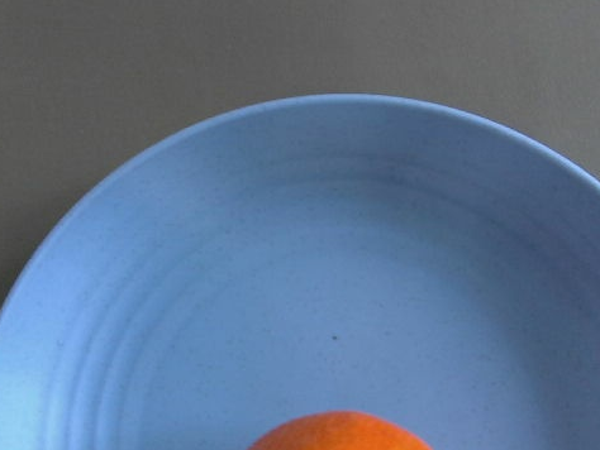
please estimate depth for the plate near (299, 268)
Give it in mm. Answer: ~199 millimeters
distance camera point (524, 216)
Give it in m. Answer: ~0.184 meters
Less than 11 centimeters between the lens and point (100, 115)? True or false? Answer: false
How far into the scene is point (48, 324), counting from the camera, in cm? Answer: ~18.9 centimeters
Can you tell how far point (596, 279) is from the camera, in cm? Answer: ~18.1 centimeters
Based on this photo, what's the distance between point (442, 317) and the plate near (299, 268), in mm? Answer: ~50 millimeters
